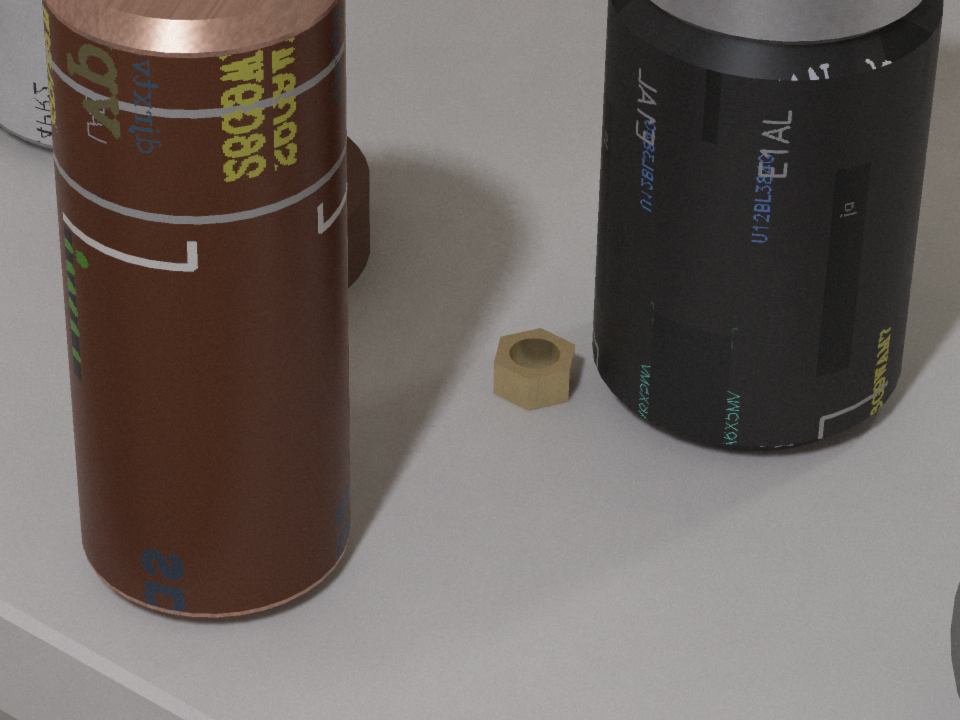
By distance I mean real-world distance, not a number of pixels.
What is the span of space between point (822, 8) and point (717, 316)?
7.2 centimetres

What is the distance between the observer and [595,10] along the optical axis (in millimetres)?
816

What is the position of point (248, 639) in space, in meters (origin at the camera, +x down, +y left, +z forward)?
(0.054, 0.044, 0.624)

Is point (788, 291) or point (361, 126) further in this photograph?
point (361, 126)

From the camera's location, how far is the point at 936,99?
0.79 metres

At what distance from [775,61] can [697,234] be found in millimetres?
42

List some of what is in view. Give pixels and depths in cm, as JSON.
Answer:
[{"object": "nut", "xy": [534, 369], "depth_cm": 68.1}]

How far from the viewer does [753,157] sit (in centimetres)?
62.4

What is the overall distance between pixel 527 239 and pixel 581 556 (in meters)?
0.11

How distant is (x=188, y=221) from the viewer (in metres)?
0.57

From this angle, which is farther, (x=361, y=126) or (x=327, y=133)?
(x=361, y=126)

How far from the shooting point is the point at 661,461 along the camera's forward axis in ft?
2.20

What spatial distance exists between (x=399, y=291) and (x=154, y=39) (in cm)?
17.7

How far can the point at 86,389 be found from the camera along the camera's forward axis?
0.60m

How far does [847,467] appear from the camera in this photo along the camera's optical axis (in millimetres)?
670

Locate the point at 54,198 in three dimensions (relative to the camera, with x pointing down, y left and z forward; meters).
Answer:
(-0.037, 0.097, 0.744)

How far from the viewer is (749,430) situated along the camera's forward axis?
2.175 feet

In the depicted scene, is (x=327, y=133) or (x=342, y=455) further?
(x=342, y=455)
